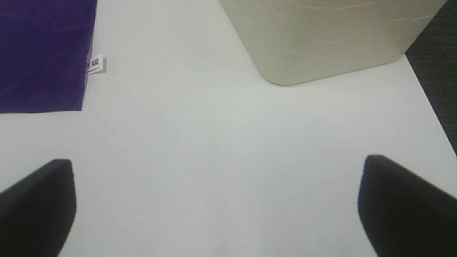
<question>How much reach is still needed along the approach axis to get level with the tag at pixel 96,64? [mm] Digits only.</question>
<answer>338</answer>
<question>How far must I translate sideways so my jaws align with the tag at pixel 96,64? [mm] Digits only. Positive means right.</question>
<answer>-137</answer>
